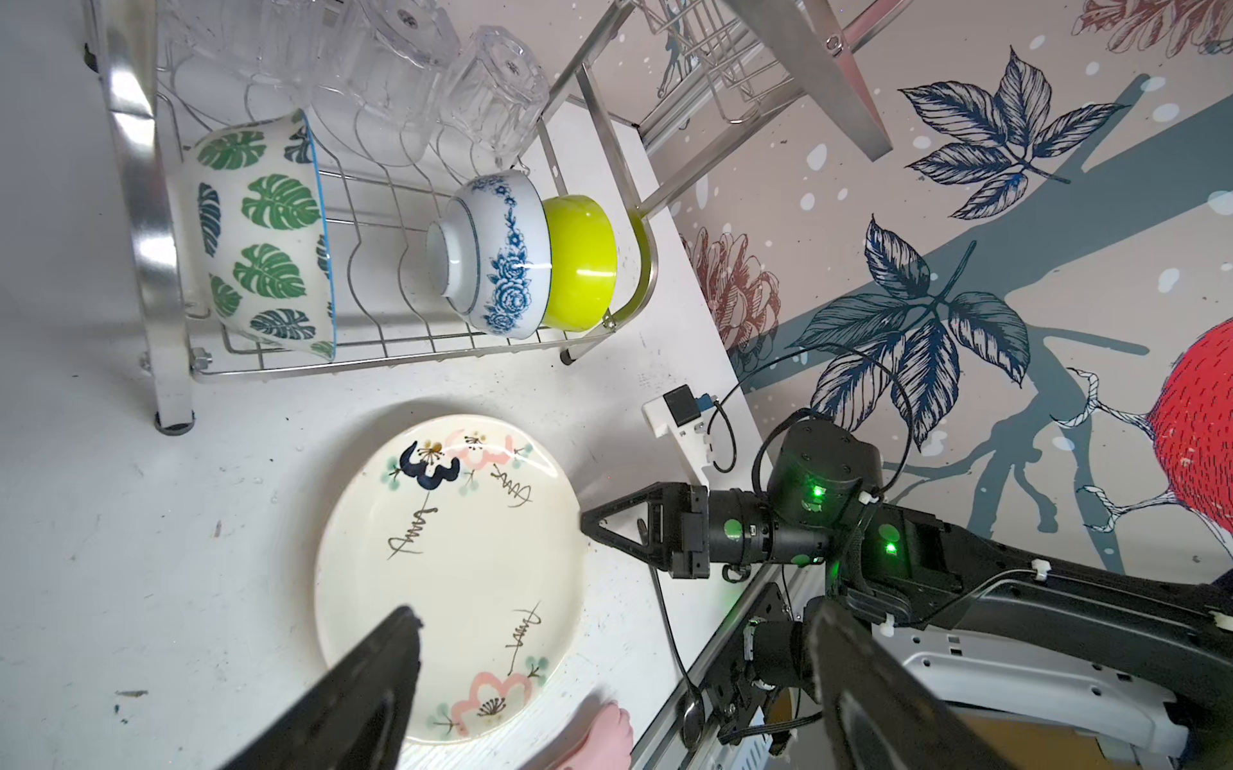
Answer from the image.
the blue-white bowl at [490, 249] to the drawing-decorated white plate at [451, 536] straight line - 19.0 centimetres.
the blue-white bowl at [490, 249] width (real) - 8.8 centimetres.
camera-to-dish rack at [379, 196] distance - 38.6 centimetres.
